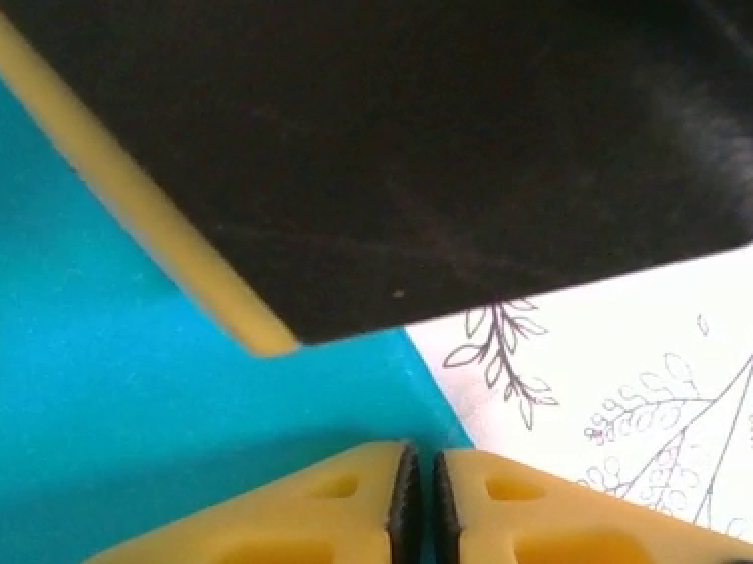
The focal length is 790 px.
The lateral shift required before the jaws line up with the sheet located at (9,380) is 2in left.
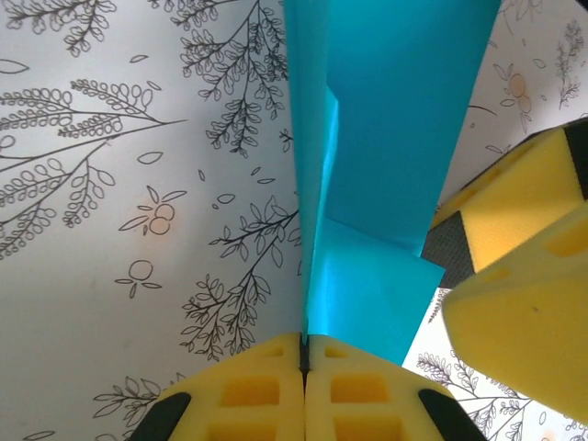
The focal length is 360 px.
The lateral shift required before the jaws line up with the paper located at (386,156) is 1in right.
